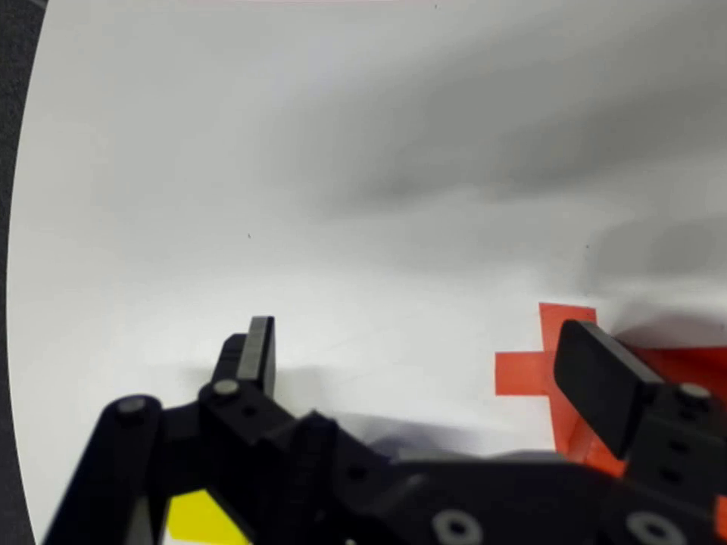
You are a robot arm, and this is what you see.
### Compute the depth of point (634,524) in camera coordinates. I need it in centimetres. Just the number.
7.2

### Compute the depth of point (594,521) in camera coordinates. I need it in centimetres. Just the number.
7.7

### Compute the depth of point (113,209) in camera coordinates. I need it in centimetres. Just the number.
28.2

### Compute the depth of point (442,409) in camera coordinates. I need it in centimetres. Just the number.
22.7

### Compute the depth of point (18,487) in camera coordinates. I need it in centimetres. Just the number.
187.5

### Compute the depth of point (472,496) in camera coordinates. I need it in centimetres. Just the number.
8.2

